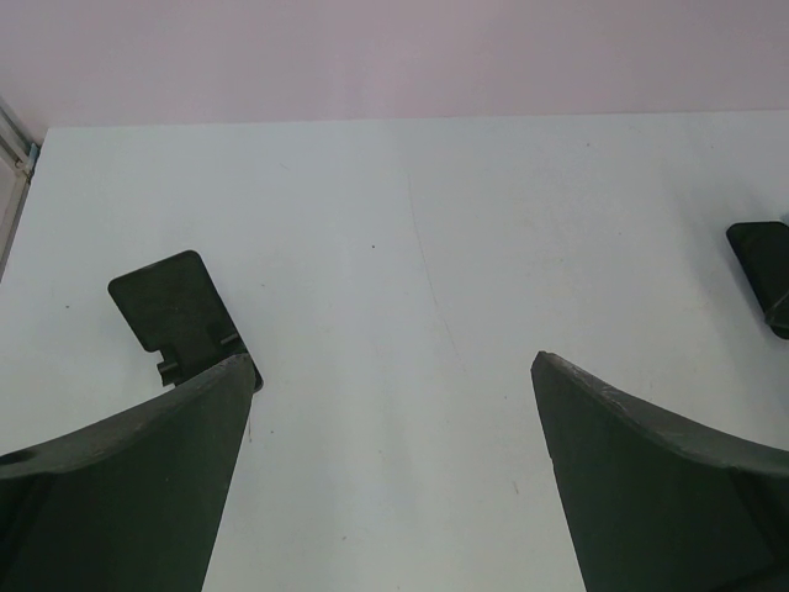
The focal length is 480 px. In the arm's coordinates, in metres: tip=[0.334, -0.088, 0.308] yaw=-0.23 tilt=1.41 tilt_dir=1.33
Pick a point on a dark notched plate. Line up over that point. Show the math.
Dark notched plate: at (168, 301)
Going straight down, the gripper lands at: (371, 497)
Gap right in the image ≈ -0.161 m
Gap up in the image ≈ 0.126 m
Image right, in the arm's axes = (cos(yaw), sin(yaw)) = (cos(-0.23), sin(-0.23)) = (0.974, -0.228)
Image up, in the arm's axes = (-sin(yaw), cos(yaw)) = (0.228, 0.974)
Move = gap right × image right + gap up × image up = -0.161 × (0.974, -0.228) + 0.126 × (0.228, 0.974) = (-0.128, 0.159) m
New position = tip + move = (0.334, -0.088) + (-0.128, 0.159) = (0.206, 0.071) m
Length of the move = √((-0.128)² + 0.159²) = 0.204 m
Already lined up (within 0.02 m)? 0.204 ≥ 0.02, so no
